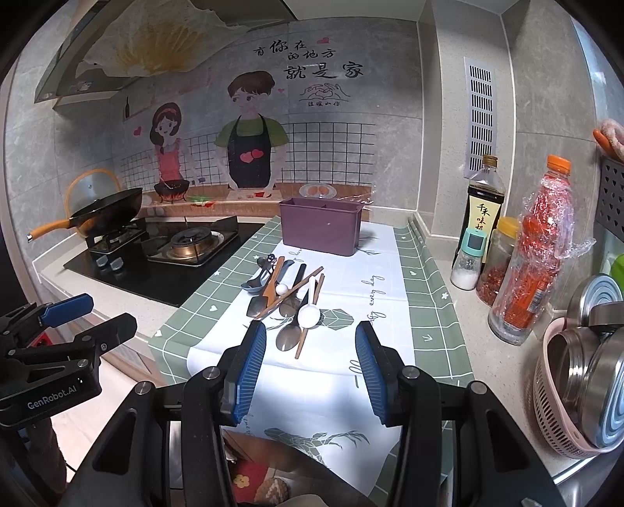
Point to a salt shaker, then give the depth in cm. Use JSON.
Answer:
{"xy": [468, 259], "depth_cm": 39.0}

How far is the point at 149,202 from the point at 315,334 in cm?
102.7

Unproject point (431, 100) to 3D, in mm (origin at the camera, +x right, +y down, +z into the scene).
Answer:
(304, -419, 445)

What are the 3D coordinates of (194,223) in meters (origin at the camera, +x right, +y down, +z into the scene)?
(-0.426, -0.153, 0.790)

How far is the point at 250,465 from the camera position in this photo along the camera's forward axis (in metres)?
0.707

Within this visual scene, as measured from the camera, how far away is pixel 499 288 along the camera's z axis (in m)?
0.341

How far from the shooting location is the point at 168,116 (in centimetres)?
68.9

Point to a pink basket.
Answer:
(562, 394)

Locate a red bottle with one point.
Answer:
(534,254)

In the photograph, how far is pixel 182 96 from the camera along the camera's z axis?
0.641 meters

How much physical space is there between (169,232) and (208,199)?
206 millimetres

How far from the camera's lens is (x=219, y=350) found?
303mm

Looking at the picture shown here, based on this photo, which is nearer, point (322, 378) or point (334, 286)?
point (322, 378)

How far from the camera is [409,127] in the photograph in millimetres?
568

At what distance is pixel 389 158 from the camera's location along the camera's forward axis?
630 millimetres

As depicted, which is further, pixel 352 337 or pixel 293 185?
pixel 293 185

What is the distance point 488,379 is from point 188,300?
0.504 meters

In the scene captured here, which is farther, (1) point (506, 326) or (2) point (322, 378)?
(1) point (506, 326)

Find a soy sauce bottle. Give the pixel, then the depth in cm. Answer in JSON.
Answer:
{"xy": [484, 206], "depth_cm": 37.5}

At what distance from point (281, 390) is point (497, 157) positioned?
0.613 m

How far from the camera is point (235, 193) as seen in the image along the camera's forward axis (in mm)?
800
